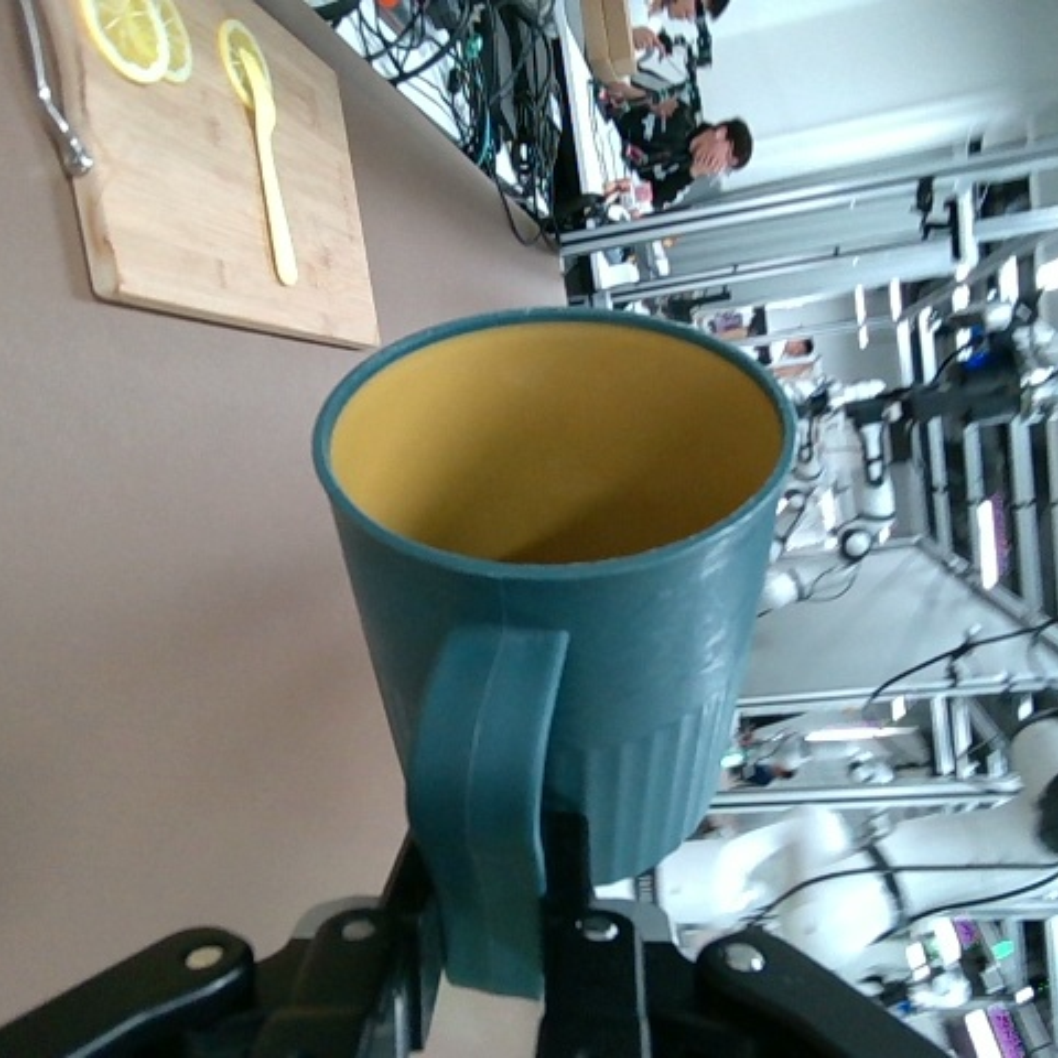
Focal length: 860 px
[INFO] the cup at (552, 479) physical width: 6.6 centimetres
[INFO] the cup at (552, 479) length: 10.9 centimetres
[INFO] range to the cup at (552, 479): 19.0 centimetres
